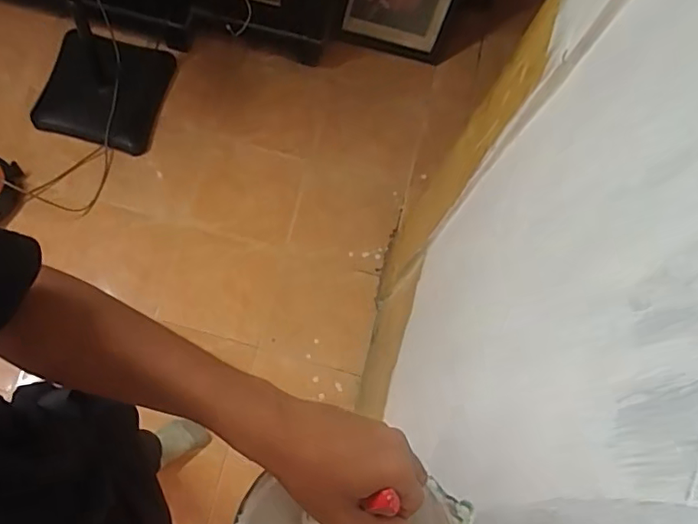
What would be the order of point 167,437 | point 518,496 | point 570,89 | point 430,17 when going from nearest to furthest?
point 518,496 < point 570,89 < point 167,437 < point 430,17

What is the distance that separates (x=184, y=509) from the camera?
1331mm

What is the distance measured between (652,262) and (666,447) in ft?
0.510

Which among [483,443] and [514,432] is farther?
[483,443]

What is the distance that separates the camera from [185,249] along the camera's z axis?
160.3 centimetres

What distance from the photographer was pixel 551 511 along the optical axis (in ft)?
1.614

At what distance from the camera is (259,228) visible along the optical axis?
5.353 ft

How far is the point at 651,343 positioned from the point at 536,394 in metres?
0.154

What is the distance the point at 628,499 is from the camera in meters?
0.407

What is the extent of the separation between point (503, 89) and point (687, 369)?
729mm

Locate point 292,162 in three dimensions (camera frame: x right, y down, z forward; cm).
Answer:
(-18.3, -28.8, 173.3)

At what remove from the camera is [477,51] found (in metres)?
2.039

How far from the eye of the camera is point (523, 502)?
21.27 inches

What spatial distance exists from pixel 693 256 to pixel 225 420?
13.70 inches

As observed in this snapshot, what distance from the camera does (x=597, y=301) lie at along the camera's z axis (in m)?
0.545

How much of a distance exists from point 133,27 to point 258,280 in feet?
2.808

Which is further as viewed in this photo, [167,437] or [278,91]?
[278,91]

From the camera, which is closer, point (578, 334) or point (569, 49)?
point (578, 334)

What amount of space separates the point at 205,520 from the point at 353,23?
1.559 m

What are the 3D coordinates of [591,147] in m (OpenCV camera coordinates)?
(0.255, -0.117, 0.696)

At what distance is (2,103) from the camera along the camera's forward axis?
1.616m

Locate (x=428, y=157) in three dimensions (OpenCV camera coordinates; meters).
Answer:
(0.214, -0.291, 1.773)

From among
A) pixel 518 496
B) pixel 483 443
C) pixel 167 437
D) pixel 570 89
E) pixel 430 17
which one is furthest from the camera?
pixel 430 17
